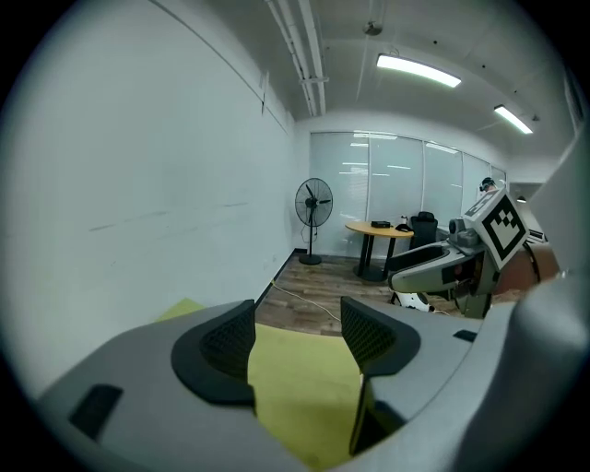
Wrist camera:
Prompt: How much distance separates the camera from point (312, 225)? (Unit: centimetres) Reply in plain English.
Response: The distance between the lens and point (312, 225) is 227.8 centimetres.

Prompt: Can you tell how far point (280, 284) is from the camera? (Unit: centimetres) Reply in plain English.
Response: The depth of point (280, 284) is 174.0 centimetres.

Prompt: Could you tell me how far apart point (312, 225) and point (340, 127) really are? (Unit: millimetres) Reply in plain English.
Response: Straight-line distance, point (312, 225) to point (340, 127): 1843 millimetres.

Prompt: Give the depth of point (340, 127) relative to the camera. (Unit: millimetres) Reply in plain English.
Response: Looking through the camera, point (340, 127) is about 2065 millimetres away.

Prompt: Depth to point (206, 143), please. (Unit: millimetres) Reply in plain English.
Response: Relative to the camera, point (206, 143) sits at a depth of 621 millimetres.

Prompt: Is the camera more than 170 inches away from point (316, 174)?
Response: No

